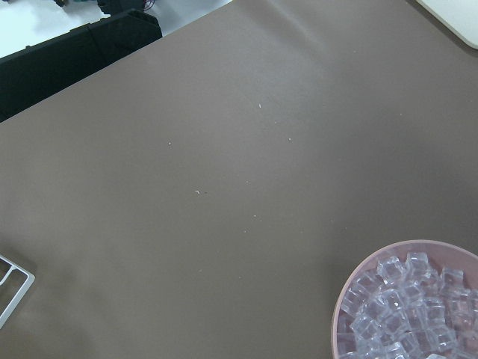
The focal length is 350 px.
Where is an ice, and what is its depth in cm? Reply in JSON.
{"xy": [390, 268], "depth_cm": 37.3}
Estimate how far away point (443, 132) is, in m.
0.51
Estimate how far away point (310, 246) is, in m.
0.45
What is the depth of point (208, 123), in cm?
51.5
